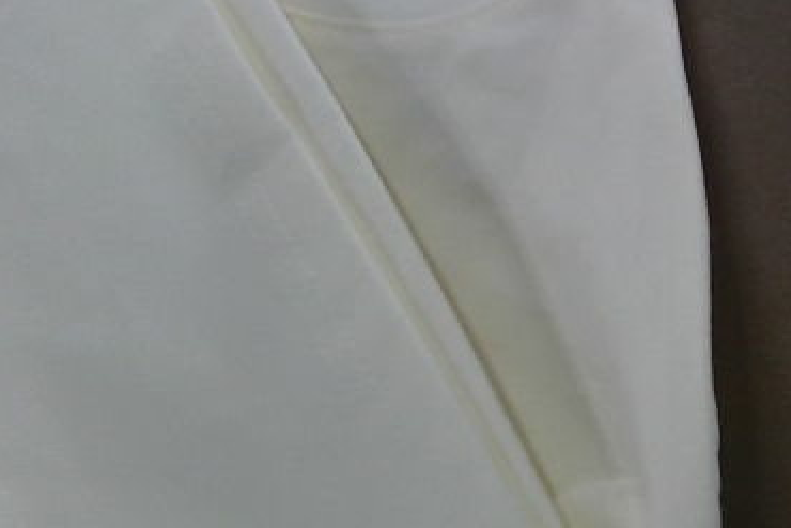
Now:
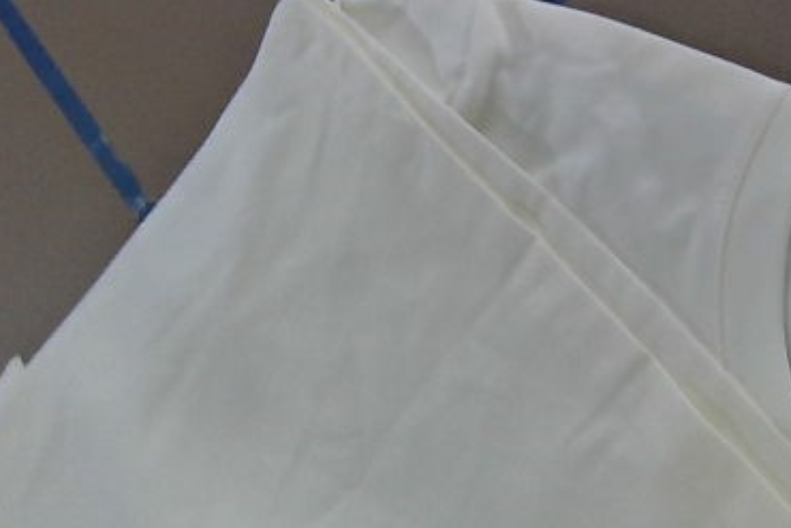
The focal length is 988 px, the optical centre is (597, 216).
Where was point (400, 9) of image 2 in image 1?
out of view
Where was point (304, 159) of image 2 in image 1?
out of view
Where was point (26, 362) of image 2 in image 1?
out of view
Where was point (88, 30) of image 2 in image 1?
out of view
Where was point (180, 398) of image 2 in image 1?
out of view
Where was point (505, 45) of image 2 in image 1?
out of view
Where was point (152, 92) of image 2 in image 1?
out of view
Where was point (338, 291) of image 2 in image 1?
out of view
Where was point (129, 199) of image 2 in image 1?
out of view
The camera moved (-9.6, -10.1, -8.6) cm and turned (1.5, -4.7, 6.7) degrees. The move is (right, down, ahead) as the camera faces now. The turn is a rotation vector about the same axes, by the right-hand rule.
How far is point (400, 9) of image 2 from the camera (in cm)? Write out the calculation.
Match in image 1: out of view, so can't triangulate
Depth by eye ≈ 33.9 cm
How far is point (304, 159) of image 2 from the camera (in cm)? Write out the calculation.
Match in image 1: out of view, so can't triangulate
Depth by eye ≈ 35.5 cm
